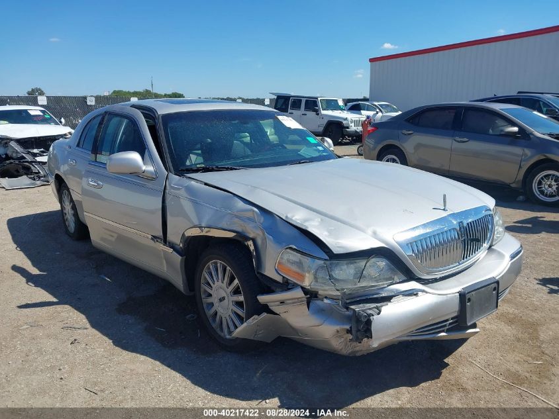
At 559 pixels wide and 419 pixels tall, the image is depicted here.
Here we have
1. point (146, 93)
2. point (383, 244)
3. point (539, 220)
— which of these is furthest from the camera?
point (146, 93)

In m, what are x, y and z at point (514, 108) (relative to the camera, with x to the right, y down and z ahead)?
(4.03, -1.74, 8.67)

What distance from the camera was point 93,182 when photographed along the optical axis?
15.7ft

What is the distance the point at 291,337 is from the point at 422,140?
6791mm

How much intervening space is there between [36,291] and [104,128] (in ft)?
5.47

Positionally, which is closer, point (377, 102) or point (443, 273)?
point (443, 273)

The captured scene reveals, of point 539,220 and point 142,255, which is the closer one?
point 142,255

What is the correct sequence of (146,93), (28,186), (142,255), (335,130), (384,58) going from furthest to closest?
(146,93) → (384,58) → (335,130) → (28,186) → (142,255)

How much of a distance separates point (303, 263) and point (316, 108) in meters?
16.9

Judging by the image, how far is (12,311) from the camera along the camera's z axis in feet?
13.8

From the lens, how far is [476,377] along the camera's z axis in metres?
3.16

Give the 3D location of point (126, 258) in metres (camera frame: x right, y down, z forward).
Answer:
(-1.35, 0.43, 4.45)

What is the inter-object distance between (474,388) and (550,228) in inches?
169

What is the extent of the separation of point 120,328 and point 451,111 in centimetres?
703

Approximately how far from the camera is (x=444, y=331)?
118 inches

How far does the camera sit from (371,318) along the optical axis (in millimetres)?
2662

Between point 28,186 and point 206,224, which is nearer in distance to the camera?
point 206,224

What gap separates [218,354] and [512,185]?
6.41 m

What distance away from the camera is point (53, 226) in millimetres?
6928

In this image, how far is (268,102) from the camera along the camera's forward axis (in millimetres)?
28203

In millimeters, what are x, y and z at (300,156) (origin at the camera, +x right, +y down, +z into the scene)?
(186, -472, 4488)

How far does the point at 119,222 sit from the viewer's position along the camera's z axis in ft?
14.3

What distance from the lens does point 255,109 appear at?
4.87 meters
